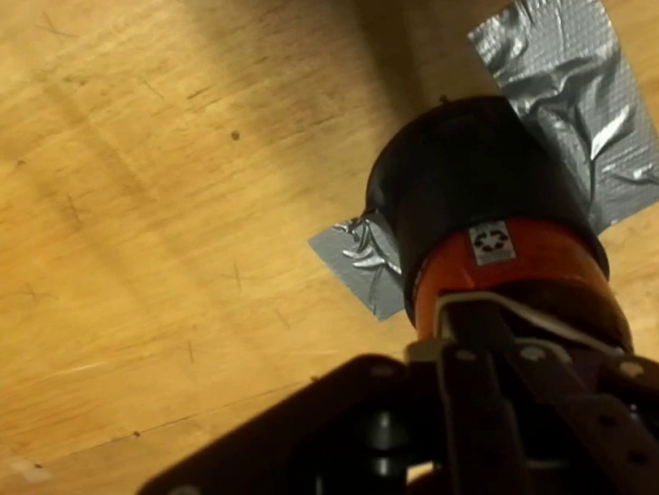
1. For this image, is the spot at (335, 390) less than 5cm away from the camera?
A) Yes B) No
B
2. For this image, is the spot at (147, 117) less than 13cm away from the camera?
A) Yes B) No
B
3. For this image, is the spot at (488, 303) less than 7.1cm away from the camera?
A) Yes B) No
B
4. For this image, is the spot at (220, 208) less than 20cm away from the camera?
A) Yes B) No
B
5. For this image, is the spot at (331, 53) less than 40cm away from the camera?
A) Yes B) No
A
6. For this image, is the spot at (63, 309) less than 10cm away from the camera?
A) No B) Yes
A
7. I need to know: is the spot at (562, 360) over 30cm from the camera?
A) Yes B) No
B
